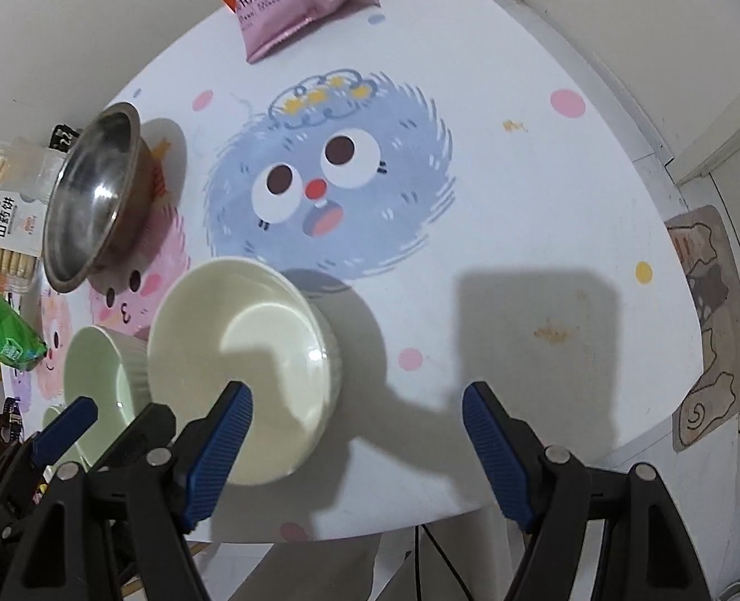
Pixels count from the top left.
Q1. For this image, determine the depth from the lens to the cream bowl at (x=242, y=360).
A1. 20.0 cm

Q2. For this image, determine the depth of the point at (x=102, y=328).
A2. 17.6 cm

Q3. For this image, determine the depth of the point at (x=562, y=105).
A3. 16.9 cm

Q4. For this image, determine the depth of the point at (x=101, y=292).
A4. 26.4 cm

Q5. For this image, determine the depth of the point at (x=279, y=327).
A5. 19.7 cm

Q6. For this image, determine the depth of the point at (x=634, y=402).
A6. 14.7 cm

